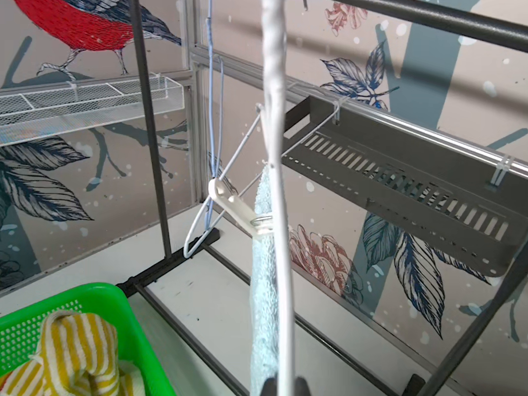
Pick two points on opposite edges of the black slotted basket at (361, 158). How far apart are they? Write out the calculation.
Actual size ≈ 14.2 cm
Edges: (392, 223), (433, 143)
Size in pixels = √((433 − 392)² + (223 − 143)²) = 90 px
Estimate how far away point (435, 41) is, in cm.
51.6
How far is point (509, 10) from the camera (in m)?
0.445
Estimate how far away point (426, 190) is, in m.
0.521
